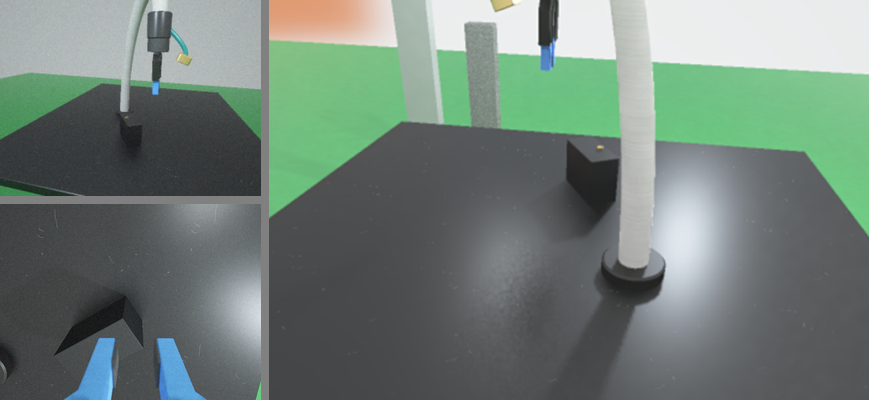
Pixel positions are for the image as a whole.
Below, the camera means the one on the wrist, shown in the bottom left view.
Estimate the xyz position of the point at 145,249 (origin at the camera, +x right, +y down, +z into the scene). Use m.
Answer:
(0.022, -0.080, 0.296)

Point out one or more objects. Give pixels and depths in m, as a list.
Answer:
- box (101, 326): 0.265 m

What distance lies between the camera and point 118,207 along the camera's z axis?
10.88 inches

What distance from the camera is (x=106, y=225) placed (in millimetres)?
286

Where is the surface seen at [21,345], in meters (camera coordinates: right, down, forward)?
(-0.204, 0.082, 0.368)

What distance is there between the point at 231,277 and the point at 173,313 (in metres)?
0.106

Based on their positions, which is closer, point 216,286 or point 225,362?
point 216,286

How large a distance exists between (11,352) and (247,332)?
0.434 metres

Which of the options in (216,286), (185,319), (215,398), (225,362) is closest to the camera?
(216,286)

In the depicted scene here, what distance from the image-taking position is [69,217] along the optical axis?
0.283 meters

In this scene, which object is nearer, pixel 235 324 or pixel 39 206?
pixel 39 206

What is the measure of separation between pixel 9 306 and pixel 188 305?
0.306 m

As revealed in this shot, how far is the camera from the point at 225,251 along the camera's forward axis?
0.294 metres

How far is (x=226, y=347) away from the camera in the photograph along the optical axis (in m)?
0.354

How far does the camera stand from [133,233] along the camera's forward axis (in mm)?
289

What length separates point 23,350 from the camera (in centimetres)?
37.2

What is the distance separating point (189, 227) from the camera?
11.14 inches

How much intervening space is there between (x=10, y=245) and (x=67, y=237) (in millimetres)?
89
